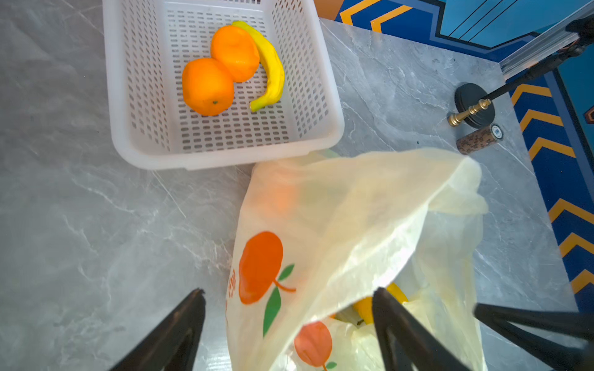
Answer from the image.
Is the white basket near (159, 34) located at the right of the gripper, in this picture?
no

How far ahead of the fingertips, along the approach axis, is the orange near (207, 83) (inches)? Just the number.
9.7

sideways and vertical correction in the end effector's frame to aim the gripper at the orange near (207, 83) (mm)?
113 left; 73 up

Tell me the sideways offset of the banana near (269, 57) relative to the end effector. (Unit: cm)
3.7 left

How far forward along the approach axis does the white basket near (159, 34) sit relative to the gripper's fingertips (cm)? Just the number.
33.7

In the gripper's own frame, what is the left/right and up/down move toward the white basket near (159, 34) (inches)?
8.3 left; 5.4 up

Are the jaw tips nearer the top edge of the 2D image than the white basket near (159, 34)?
no

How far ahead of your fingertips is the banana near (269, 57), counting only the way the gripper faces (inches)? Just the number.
13.7

